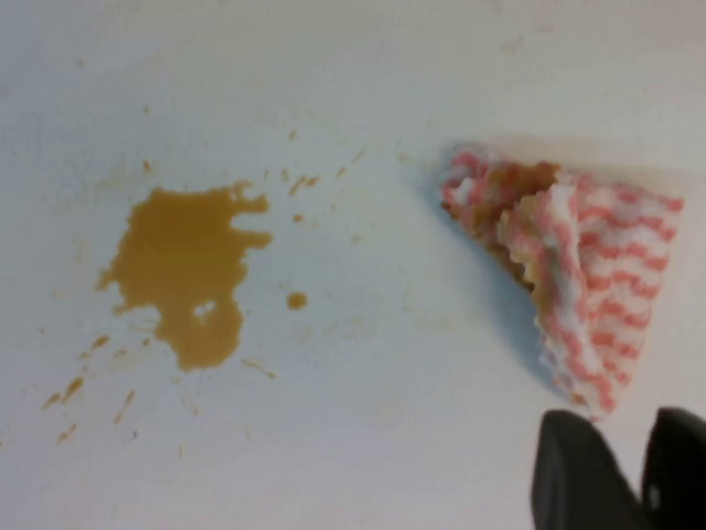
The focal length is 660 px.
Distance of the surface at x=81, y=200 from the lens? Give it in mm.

425 mm

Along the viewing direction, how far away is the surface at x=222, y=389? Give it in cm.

37.8 cm

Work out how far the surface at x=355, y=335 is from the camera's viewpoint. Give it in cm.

36.5 cm

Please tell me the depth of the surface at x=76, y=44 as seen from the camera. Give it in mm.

458 mm

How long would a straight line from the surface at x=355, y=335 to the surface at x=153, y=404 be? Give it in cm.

12.5 cm

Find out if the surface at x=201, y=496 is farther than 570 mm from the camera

nope

